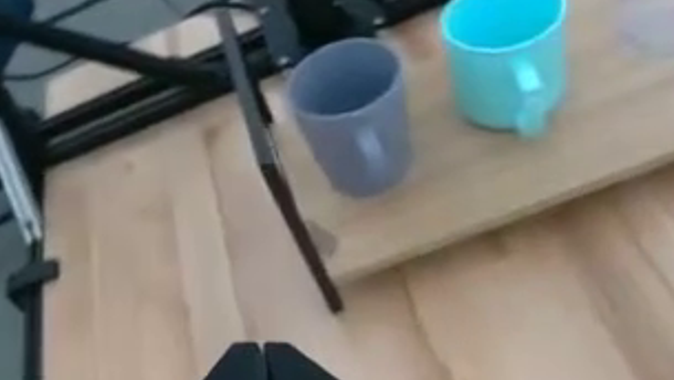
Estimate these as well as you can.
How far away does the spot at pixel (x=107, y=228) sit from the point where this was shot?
71.8cm

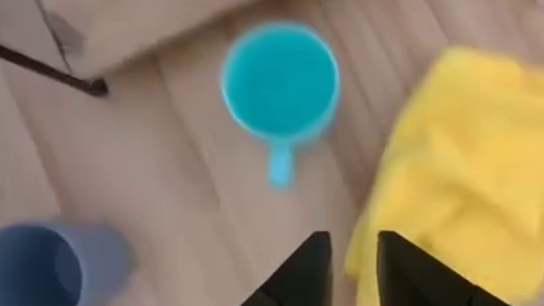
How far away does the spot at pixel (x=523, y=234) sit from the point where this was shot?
35.2cm

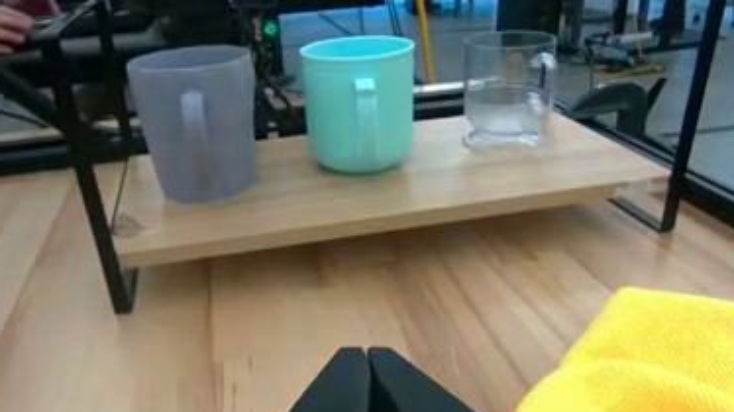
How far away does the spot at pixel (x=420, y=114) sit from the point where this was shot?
76.9cm

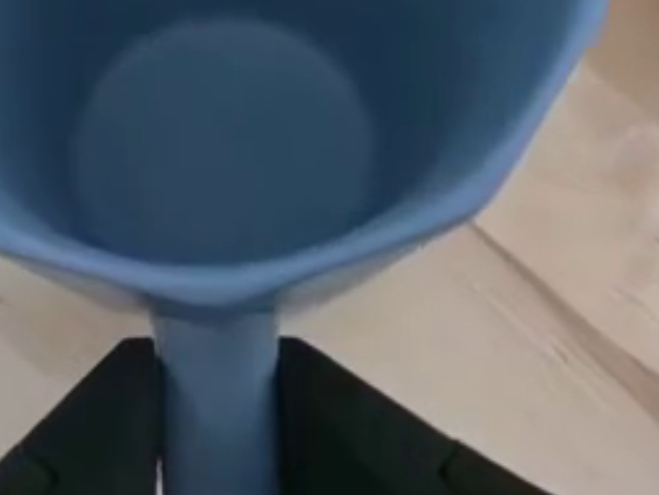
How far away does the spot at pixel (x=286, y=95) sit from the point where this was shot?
14.5cm

